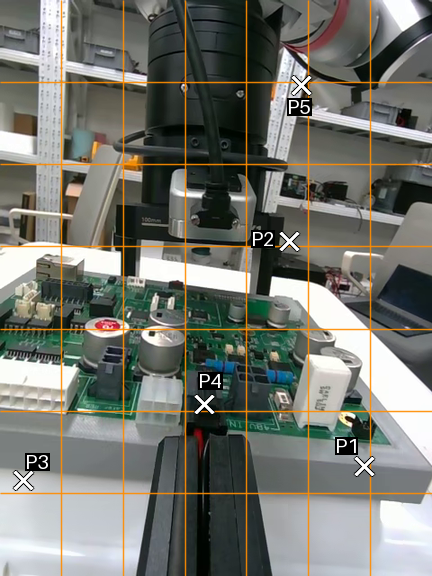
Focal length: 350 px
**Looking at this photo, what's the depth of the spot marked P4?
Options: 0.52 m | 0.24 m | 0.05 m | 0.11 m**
0.11 m

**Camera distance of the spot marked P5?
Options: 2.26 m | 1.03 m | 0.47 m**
2.26 m

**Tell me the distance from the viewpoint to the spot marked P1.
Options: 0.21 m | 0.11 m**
0.11 m

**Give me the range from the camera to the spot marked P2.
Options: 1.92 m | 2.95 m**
2.95 m

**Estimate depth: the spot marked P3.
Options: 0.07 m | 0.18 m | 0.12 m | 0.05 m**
0.12 m

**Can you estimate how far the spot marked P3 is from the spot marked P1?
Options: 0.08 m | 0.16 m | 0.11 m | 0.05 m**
0.11 m

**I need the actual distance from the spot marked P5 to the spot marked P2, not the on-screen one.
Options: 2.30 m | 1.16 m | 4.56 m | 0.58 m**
1.16 m

